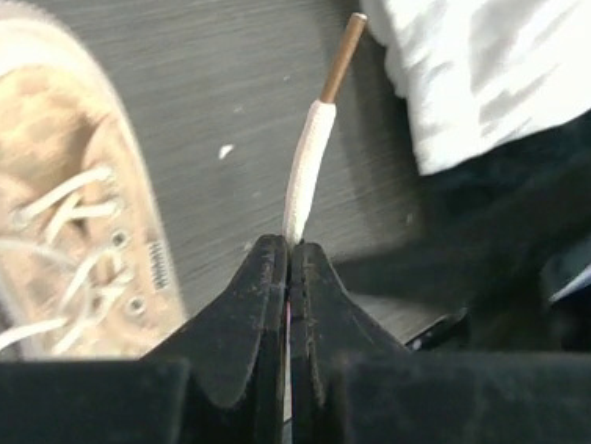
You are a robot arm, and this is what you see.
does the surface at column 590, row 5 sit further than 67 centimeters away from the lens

nope

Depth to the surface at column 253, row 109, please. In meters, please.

0.425 meters

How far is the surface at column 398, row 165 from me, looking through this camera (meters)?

0.521 meters

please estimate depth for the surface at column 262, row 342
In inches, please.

3.5 inches

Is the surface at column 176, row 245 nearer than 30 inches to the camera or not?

yep

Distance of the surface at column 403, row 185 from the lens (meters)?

0.528 meters

